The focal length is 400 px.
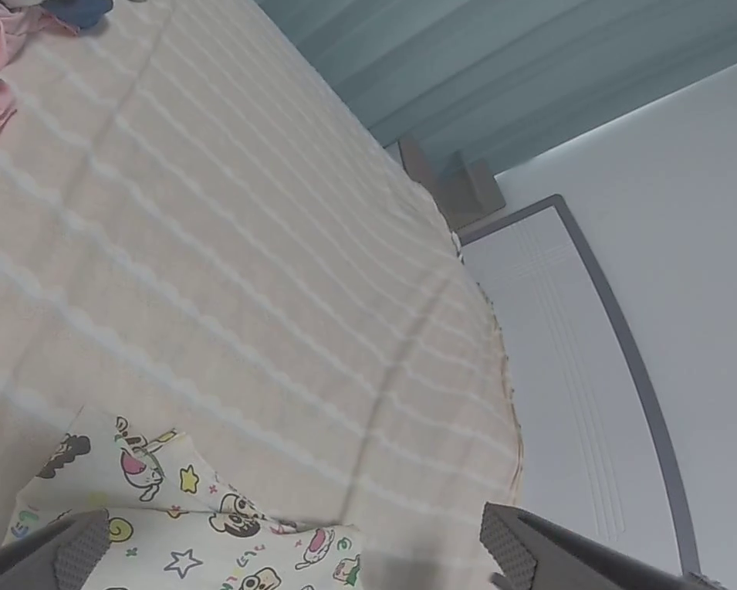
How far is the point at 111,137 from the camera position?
0.352 metres

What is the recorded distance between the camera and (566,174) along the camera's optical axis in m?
1.509

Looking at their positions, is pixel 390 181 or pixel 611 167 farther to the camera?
pixel 611 167

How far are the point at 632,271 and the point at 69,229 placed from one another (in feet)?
4.499

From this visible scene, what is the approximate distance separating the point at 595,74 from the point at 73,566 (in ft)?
6.180

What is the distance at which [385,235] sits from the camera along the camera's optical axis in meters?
0.921

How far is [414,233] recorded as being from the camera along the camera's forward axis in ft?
3.327

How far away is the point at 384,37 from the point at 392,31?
3.4 cm

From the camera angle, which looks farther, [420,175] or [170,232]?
[420,175]

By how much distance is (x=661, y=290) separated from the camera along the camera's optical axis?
1059 mm

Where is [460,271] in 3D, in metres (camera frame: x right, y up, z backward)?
(0.237, 0.061, -1.040)

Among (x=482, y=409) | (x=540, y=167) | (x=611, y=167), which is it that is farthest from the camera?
(x=540, y=167)

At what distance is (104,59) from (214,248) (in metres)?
0.278

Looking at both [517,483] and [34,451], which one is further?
[517,483]

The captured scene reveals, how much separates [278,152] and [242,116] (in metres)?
0.089

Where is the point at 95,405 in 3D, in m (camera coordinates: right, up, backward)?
(-0.200, -0.082, -0.245)

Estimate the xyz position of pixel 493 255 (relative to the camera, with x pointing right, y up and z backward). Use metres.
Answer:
(0.461, 0.147, -1.471)

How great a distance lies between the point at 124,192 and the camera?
343 mm

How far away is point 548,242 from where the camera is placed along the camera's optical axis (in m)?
1.367

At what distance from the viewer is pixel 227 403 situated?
361 mm

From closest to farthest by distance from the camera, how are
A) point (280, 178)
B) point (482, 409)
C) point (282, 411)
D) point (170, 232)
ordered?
point (170, 232) → point (282, 411) → point (280, 178) → point (482, 409)

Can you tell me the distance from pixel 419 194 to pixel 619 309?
2.334 ft

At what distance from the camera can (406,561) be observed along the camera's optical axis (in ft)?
1.662
